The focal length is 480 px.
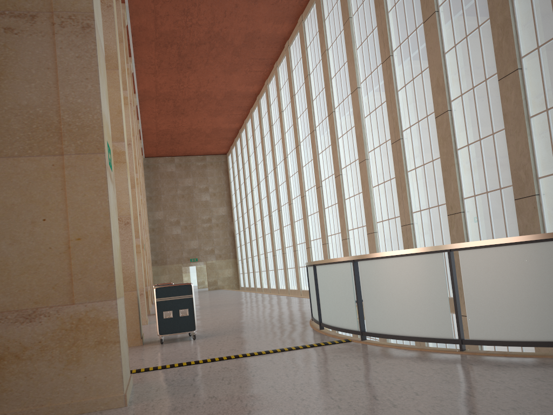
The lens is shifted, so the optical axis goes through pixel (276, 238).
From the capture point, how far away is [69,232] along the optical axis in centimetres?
658

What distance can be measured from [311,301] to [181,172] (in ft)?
163

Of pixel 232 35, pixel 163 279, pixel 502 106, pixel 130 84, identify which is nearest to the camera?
pixel 502 106

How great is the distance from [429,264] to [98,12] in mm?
6873

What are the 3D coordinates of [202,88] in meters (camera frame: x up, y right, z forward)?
(12.52, -6.21, 39.94)

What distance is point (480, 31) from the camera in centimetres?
1461

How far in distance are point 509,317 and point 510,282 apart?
54 cm

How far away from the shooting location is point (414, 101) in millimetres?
18497

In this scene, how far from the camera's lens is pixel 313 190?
30798 mm

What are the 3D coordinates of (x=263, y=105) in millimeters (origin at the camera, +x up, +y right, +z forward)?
(11688, -1157, 41787)

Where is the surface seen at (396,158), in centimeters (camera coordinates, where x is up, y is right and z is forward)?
(336, 500, 1989)

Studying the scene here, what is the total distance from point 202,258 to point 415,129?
44.9 meters

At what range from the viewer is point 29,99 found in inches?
260

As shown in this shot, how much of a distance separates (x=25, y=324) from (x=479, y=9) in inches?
591

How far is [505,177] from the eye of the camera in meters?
14.1

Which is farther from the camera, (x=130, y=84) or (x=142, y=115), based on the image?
(x=142, y=115)

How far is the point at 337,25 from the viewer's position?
2495 cm

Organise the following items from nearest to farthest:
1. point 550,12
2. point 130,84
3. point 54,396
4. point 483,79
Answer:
point 54,396 < point 550,12 < point 483,79 < point 130,84

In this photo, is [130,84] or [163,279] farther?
[163,279]

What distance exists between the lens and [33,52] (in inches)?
263

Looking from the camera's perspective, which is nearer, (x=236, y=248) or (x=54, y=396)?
(x=54, y=396)

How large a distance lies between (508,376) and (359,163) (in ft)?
59.6

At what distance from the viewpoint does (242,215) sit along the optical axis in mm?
55170
